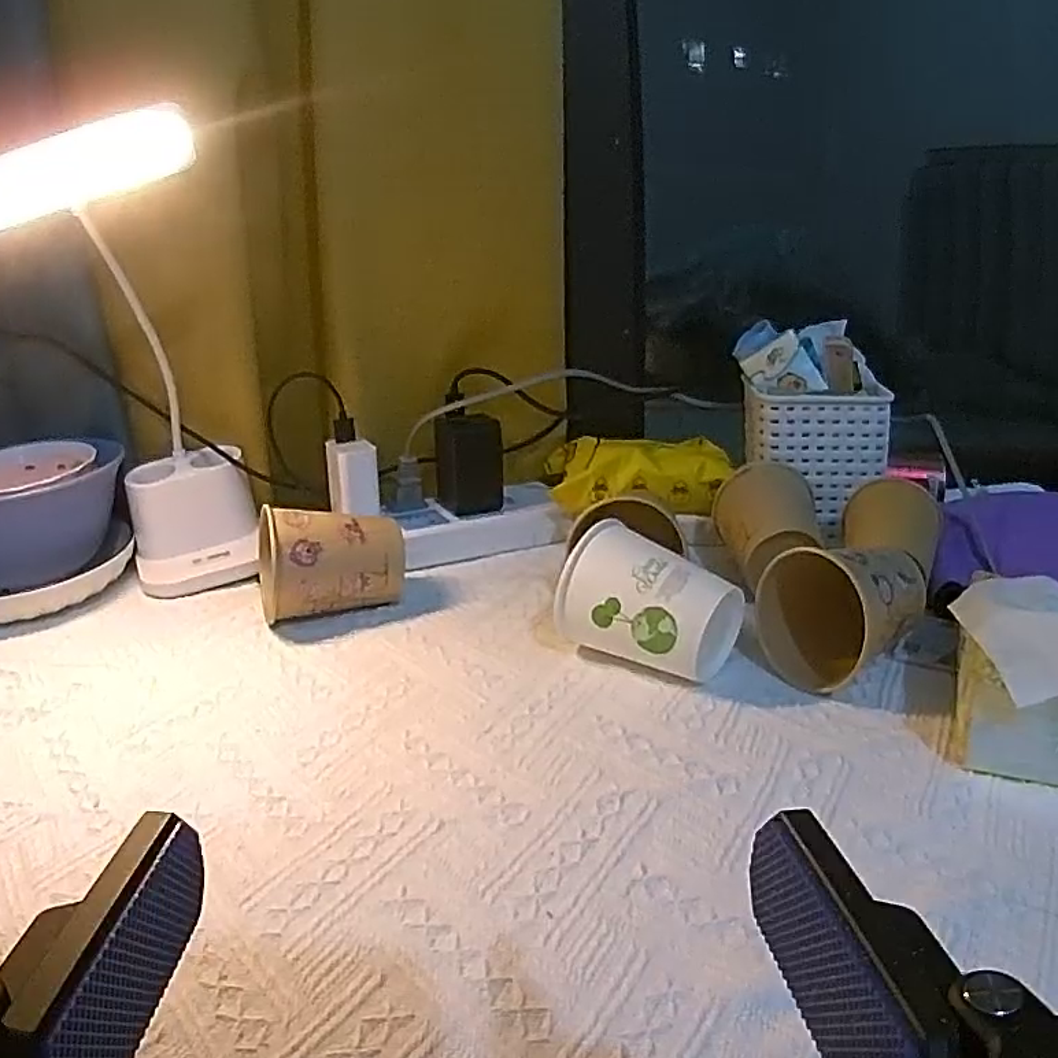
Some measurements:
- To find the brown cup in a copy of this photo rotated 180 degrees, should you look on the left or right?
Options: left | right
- right
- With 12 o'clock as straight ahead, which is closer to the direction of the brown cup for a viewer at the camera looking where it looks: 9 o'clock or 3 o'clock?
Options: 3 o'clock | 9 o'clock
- 9 o'clock
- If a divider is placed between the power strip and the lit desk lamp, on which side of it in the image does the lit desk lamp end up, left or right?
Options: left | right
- left
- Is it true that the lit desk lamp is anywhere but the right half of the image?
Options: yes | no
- yes
